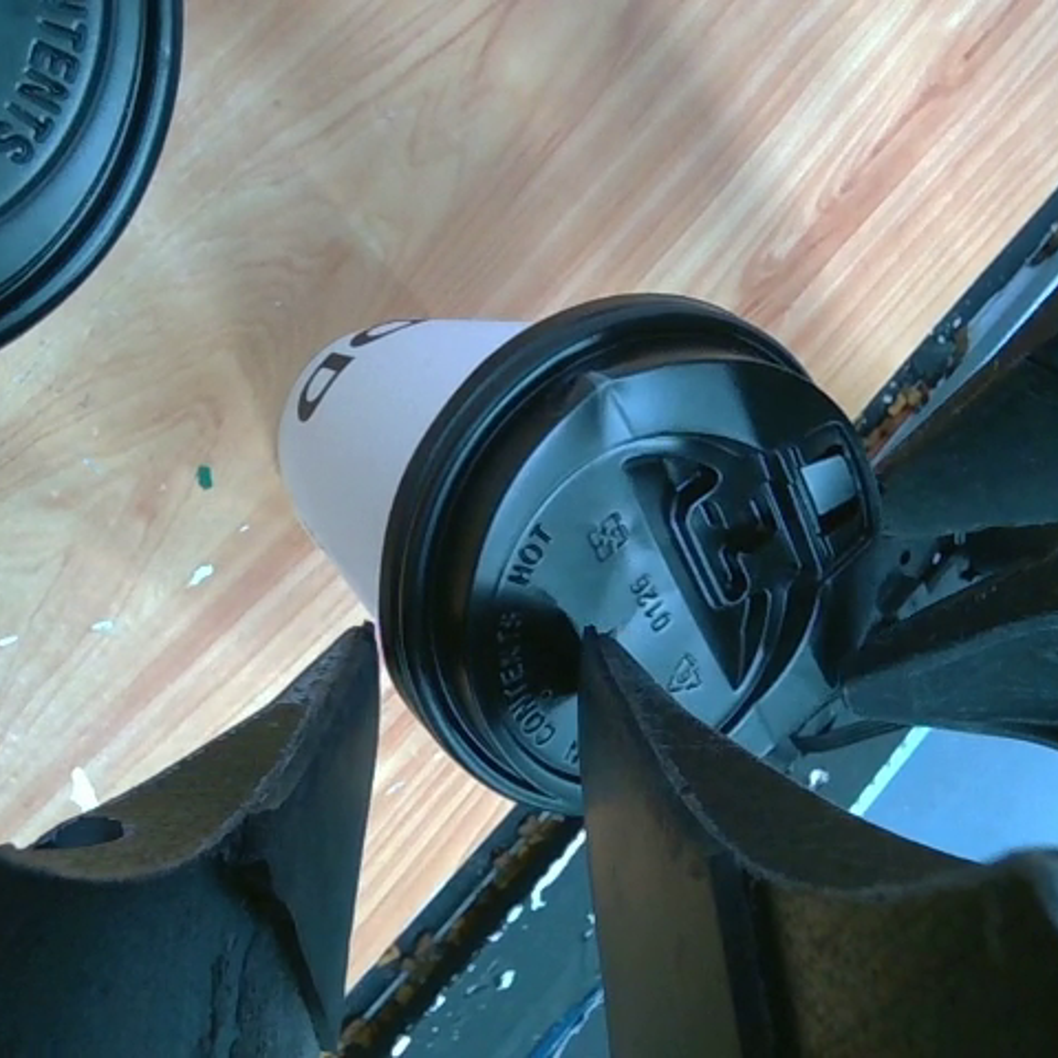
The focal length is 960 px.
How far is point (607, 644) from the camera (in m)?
0.136
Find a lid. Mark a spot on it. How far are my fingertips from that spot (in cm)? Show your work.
Where the fingertips would meet: pixel (477, 650), depth ≈ 14.9 cm
Lid: pixel (642, 494), depth ≈ 14.7 cm
Ahead = object depth - fingertip depth = 14.7 - 14.9 = -0.2 cm
Right of the fingertips ≈ 2.5 cm
Down from the fingertips ≈ -2.4 cm
Total distance = sqrt(ahead^2 + right^2 + down^2) = sqrt((-0.2)^2 + 2.5^2 + (-2.4)^2) = 3.5 cm
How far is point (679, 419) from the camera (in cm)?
14.3
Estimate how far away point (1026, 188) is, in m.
0.354
